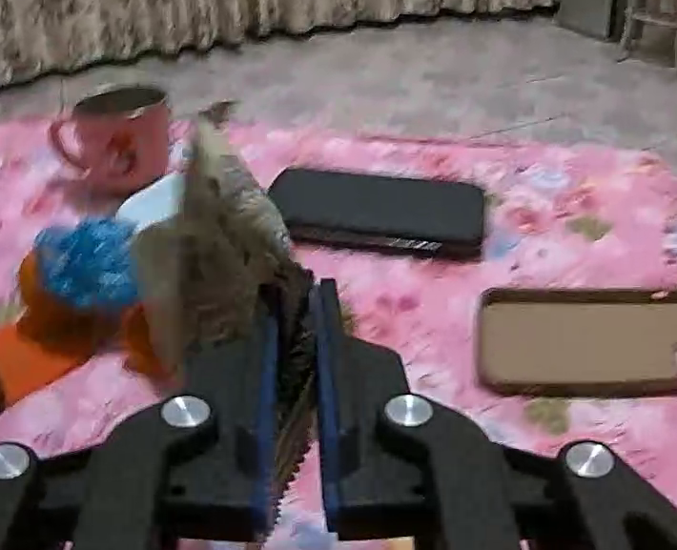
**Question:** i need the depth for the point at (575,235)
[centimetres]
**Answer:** 38.2

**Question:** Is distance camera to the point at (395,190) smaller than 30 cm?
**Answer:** no

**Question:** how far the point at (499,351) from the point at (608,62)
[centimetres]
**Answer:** 235.0

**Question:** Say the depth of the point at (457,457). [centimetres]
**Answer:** 7.4

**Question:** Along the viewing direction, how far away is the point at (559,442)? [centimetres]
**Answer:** 25.7

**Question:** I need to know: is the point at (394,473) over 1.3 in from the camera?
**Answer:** yes

